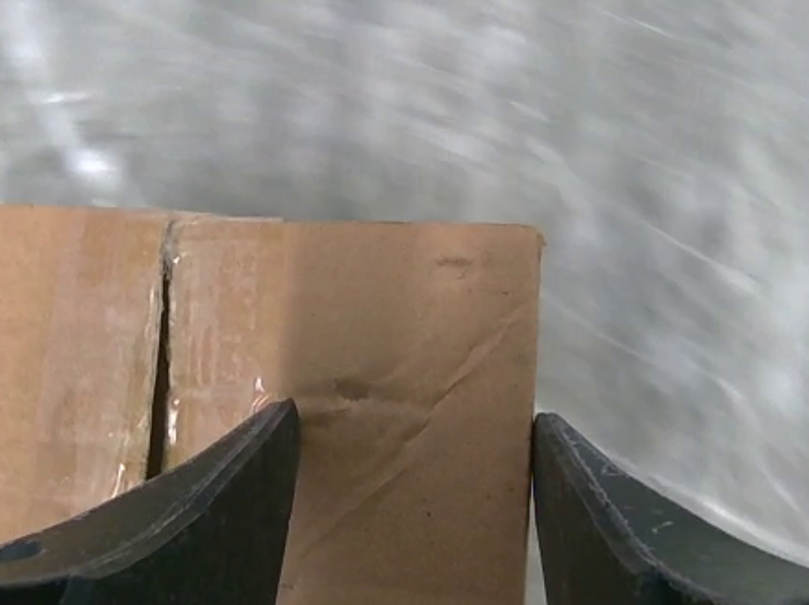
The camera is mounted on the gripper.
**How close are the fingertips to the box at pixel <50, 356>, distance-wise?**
0.077 m

